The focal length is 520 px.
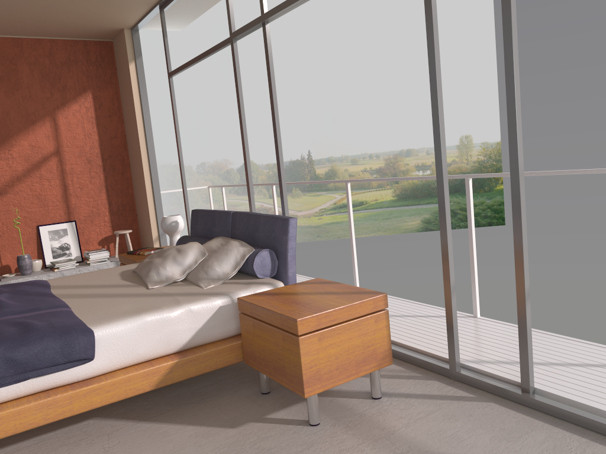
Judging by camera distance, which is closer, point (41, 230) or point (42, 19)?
point (42, 19)

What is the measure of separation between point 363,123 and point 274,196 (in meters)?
17.9

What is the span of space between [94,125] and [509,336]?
5.85m

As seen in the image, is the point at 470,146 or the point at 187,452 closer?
the point at 187,452

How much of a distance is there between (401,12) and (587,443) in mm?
22526

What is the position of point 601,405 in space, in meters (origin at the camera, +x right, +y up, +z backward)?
(1.33, -0.80, -2.34)

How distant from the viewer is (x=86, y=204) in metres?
6.97

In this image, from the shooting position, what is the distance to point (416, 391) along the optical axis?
283 centimetres

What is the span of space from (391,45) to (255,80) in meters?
6.04

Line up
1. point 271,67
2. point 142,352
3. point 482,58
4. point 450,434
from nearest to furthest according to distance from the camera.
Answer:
point 450,434
point 142,352
point 271,67
point 482,58

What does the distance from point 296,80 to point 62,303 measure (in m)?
21.0

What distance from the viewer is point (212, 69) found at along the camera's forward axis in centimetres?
2334

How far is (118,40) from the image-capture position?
6.83m

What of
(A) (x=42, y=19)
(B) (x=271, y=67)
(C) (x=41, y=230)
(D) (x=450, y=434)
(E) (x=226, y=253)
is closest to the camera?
(D) (x=450, y=434)

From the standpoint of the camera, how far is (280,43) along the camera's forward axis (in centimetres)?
2287

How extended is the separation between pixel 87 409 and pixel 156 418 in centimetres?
39

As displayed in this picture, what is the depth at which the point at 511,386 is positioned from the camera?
2.64 meters

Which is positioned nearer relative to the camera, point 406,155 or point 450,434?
point 450,434

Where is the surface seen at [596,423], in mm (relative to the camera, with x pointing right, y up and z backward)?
(1259, -845, -2253)

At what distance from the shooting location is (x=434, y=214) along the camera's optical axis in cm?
2314

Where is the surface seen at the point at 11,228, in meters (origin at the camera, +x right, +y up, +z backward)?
(-3.61, -0.02, -6.51)

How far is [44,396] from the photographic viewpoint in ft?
8.13

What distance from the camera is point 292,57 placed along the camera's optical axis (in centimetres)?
2290
